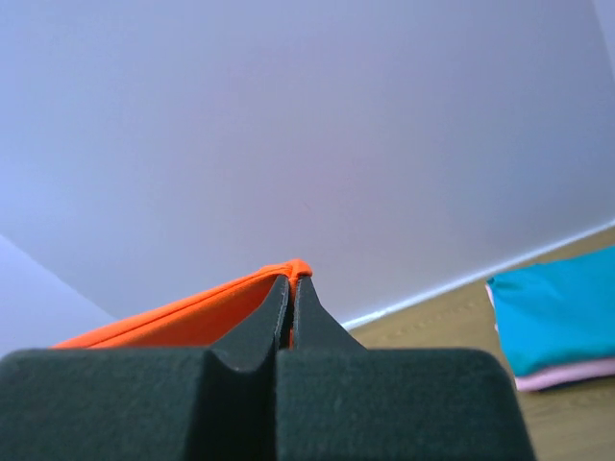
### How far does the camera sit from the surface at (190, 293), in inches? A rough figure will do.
Roughly 37 inches

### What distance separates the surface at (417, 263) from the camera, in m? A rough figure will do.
Roughly 0.82 meters

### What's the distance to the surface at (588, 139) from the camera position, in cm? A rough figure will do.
Roughly 63 centimeters

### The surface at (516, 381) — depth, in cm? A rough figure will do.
Roughly 56 centimeters

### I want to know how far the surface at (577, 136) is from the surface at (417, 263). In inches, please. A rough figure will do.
Roughly 14 inches

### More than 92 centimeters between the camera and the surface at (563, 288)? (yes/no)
No

